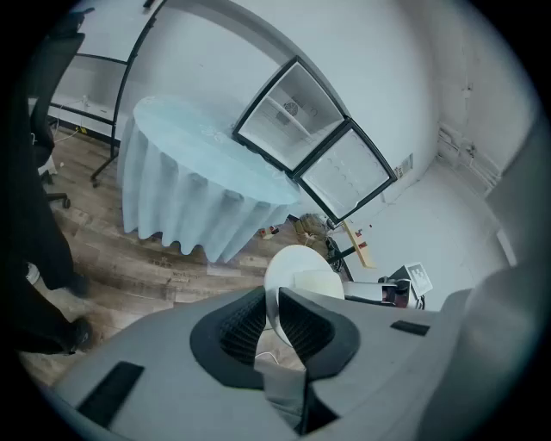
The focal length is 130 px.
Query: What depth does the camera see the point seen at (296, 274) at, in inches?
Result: 4.9 inches
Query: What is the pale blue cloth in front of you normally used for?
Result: It is normally used to cover and protect a table.
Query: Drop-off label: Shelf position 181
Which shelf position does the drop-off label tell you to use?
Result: The label says to use shelf position 181.
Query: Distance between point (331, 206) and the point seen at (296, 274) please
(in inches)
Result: 27.8 inches
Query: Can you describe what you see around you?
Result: I'm in a room with white walls and a wood-look floor, seen through a wide, round lens. There is a table under a pale blue cloth, with a black-framed white cabinet by the wall. Someone in dark clothes is at the left edge, and my dark gripper is at the bottom.
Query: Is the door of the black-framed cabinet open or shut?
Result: Open
